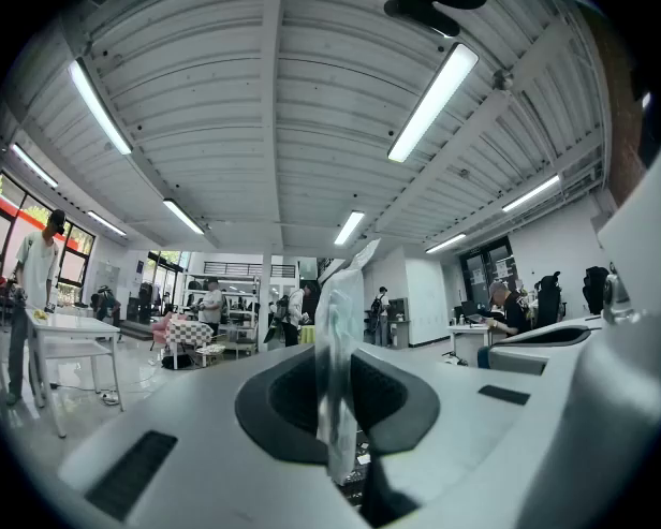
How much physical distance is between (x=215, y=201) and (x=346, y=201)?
236.0 centimetres

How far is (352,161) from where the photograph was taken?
1.893 m

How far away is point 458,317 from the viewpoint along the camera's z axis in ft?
5.832

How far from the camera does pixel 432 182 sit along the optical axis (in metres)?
2.168

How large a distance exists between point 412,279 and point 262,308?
13.378ft

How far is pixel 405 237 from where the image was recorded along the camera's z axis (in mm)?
3932

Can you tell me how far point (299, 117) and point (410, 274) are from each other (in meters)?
4.176

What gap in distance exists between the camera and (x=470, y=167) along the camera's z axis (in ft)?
5.711

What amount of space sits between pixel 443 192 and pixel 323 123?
226.2cm

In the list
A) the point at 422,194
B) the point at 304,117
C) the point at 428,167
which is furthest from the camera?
the point at 422,194

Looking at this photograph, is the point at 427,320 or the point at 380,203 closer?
the point at 380,203

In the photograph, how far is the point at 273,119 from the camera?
1134 mm

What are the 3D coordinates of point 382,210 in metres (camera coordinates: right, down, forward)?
(1.012, -1.048, 2.989)

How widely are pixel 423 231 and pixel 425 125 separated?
317.3 cm

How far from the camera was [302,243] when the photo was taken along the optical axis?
4399 mm

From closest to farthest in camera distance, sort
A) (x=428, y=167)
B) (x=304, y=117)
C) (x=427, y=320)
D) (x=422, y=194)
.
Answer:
(x=304, y=117)
(x=428, y=167)
(x=422, y=194)
(x=427, y=320)

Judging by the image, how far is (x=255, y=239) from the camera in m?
4.079

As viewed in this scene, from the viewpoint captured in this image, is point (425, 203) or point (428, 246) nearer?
point (425, 203)

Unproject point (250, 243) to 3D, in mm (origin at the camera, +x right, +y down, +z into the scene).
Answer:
(-2242, -603, 4266)

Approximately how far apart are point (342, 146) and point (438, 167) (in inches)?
50.48

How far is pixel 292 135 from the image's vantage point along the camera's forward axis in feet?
4.952

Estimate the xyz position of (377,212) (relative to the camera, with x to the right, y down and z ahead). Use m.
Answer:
(0.925, -1.026, 3.068)
